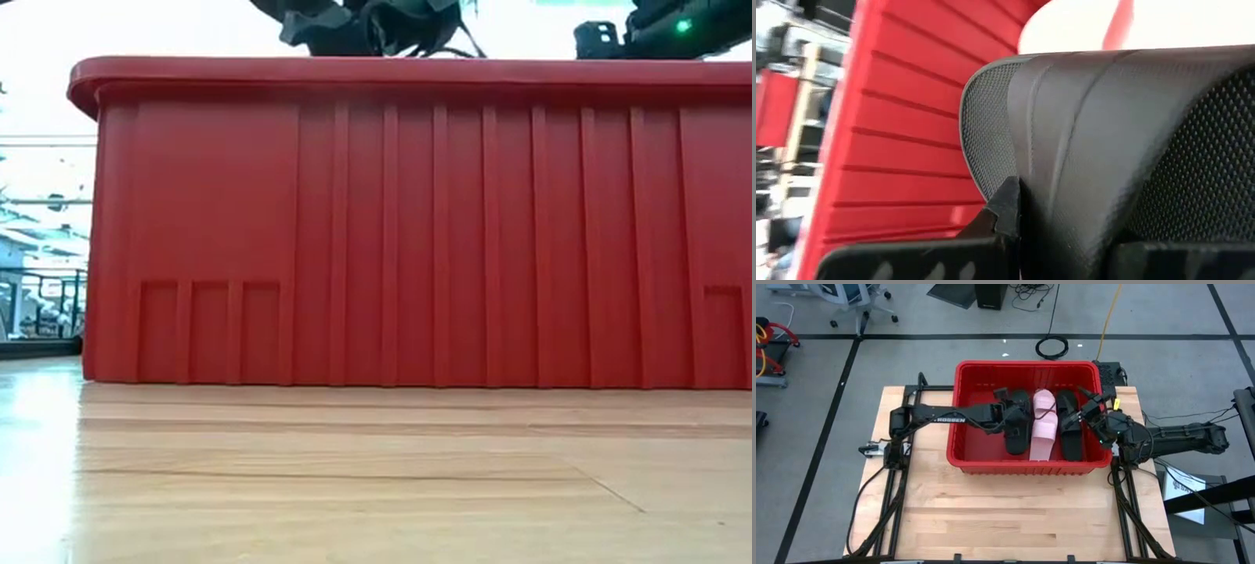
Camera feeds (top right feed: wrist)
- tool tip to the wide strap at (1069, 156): 42 millimetres
